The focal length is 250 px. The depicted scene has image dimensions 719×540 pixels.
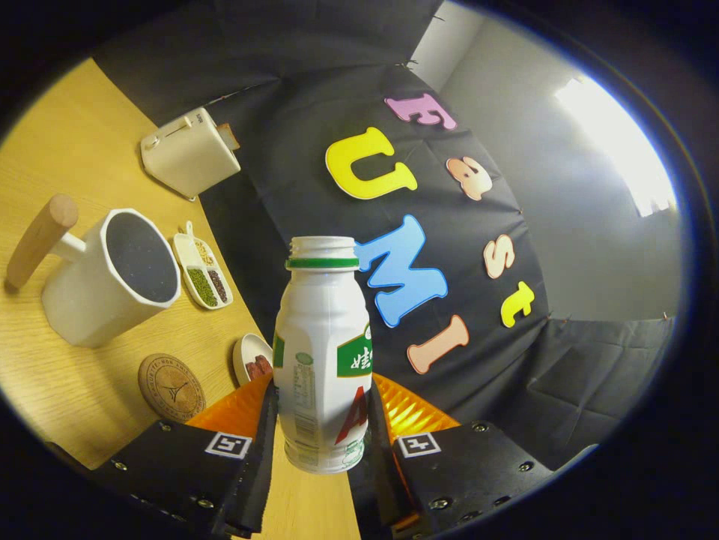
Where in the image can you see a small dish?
(252, 358)

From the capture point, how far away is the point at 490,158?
0.805 metres

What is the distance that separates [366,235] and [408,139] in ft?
1.446

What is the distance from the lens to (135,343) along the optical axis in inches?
5.62

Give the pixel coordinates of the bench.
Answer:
[66,151]

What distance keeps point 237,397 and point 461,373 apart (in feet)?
2.967

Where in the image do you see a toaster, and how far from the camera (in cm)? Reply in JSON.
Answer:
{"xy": [189, 152], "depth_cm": 31.7}

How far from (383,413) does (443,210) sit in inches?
30.54

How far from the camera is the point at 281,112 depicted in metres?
0.648

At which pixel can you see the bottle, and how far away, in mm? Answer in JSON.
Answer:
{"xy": [322, 352], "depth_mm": 99}

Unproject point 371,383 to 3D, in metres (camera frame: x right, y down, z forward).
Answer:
(0.009, 0.070, 0.120)

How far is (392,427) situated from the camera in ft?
0.260

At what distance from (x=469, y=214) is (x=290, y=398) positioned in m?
0.846

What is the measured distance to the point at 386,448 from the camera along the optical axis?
0.065m

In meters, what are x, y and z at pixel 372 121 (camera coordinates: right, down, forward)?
(0.067, -0.590, 0.711)

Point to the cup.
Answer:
(103, 281)

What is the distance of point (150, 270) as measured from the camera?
127mm

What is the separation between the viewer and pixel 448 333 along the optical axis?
76.8cm

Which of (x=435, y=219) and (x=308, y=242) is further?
(x=435, y=219)

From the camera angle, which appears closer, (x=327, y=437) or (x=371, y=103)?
(x=327, y=437)

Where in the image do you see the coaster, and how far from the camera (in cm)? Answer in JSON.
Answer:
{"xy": [171, 387], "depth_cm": 15.0}

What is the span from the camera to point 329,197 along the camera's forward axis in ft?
2.268

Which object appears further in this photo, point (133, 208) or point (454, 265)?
point (454, 265)
